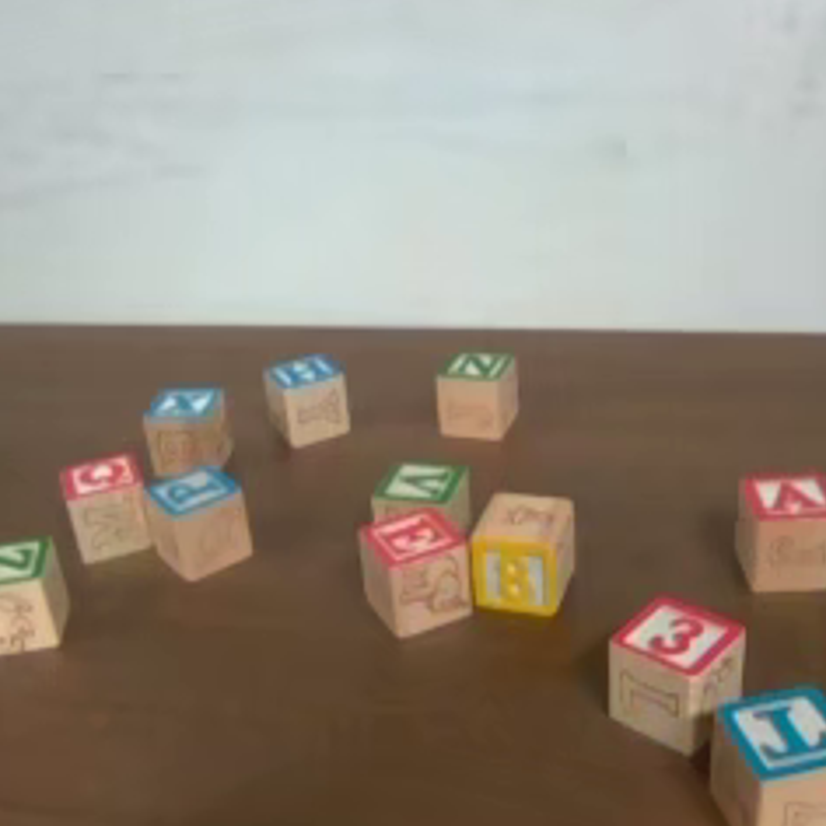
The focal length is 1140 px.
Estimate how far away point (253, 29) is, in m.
0.593
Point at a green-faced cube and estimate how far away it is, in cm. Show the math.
Position in the image: (19, 586)
Opposite edges: (3, 548), (23, 647)
Span in the image = √((23 - 3)² + (647 - 548)²) = 101 px
True span ≈ 3.7 cm
Depth = focal length · true span / span in the image = 1140 · 3.7 / 101 = 41.8 cm
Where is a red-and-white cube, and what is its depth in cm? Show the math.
Position in the image: (677, 649)
Opposite edges: (642, 733), (703, 611)
Span in the image = √((703 - 642)² + (733 - 611)²) = 136 px
True span ≈ 4.1 cm
Depth = focal length · true span / span in the image = 1140 · 4.1 / 136 = 34.4 cm
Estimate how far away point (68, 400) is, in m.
0.611
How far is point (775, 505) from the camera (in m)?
0.398
